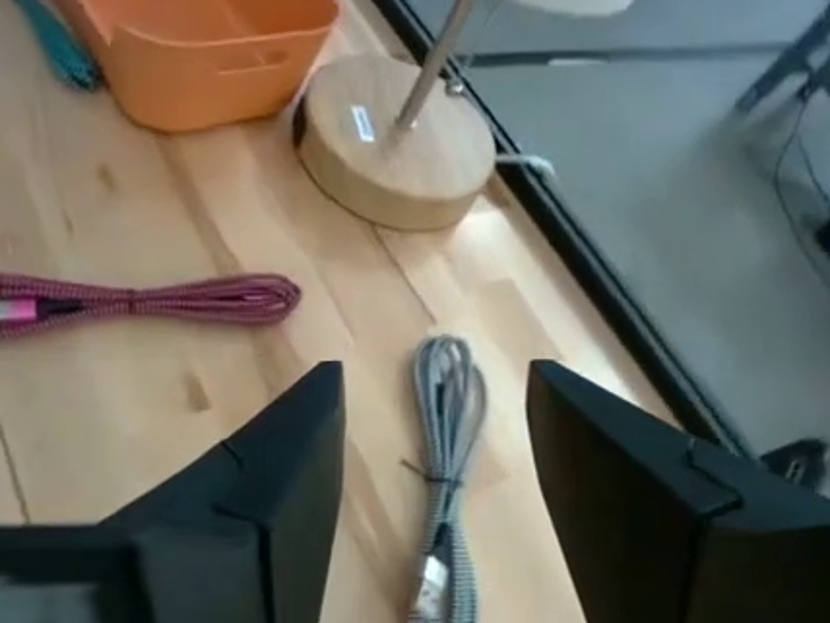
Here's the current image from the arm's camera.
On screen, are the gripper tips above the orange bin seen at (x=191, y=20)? No.
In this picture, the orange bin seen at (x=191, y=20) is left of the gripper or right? Left, that's it.
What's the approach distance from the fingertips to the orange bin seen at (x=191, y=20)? Around 40.2 centimetres to go.
